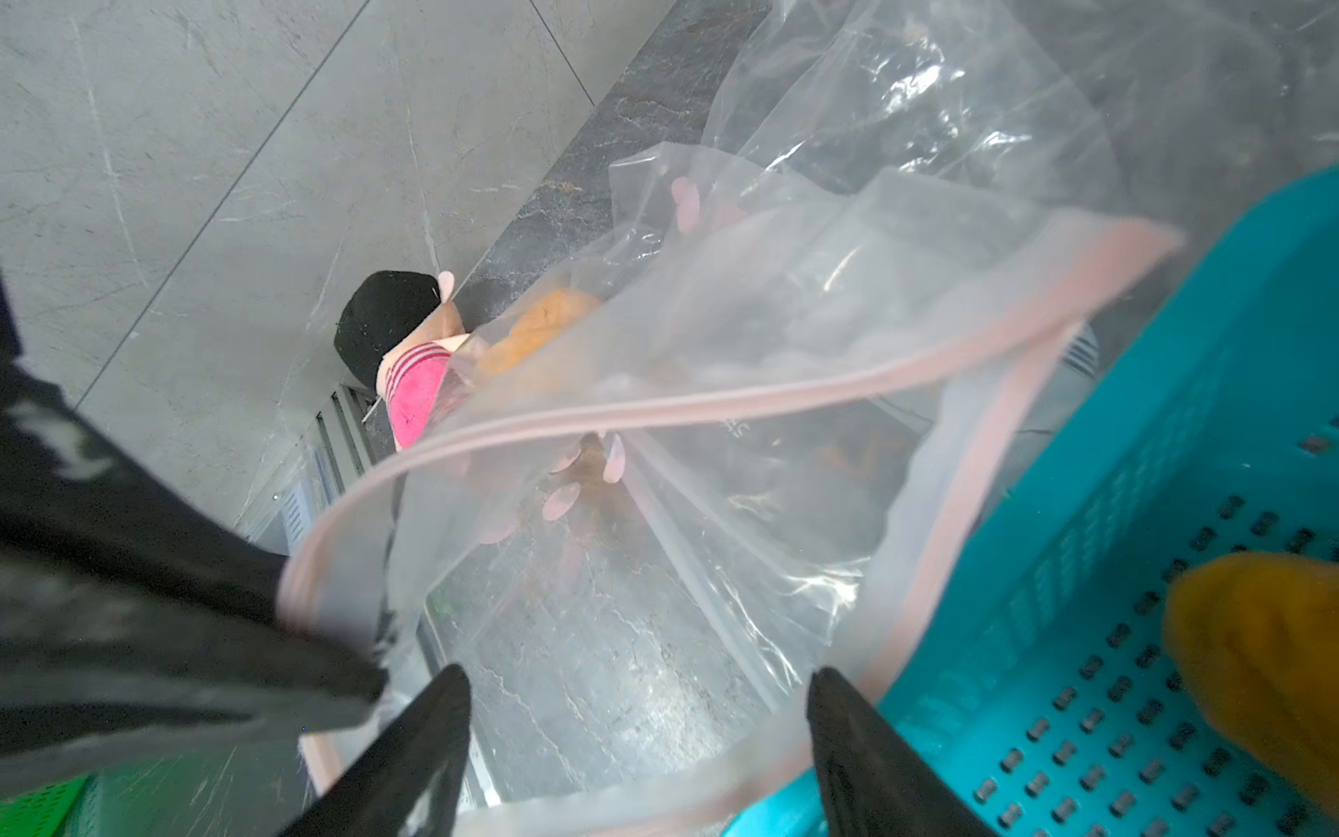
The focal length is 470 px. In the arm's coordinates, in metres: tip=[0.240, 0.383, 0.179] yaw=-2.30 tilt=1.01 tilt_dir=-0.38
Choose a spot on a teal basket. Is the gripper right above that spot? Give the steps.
Teal basket: at (1188, 475)
Where the gripper would land: (808, 677)
Offset right in the picture ≈ 0.152 m
Offset up in the picture ≈ 0.066 m
Picture right, in the arm's axes = (cos(yaw), sin(yaw)) = (cos(-2.30), sin(-2.30)) = (-0.666, -0.746)
Picture up, in the arm's axes = (-sin(yaw), cos(yaw)) = (0.746, -0.666)
Move = offset right * picture right + offset up * picture up = 0.152 * (-0.666, -0.746) + 0.066 * (0.746, -0.666) = (-0.052, -0.157) m
Target = tip + move = (0.240, 0.383) + (-0.052, -0.157) = (0.188, 0.226) m
Distance to move = sqrt((-0.052)^2 + (-0.157)^2) = 0.165 m
Lined up (within 0.02 m)? 0.165 >= 0.02, so no
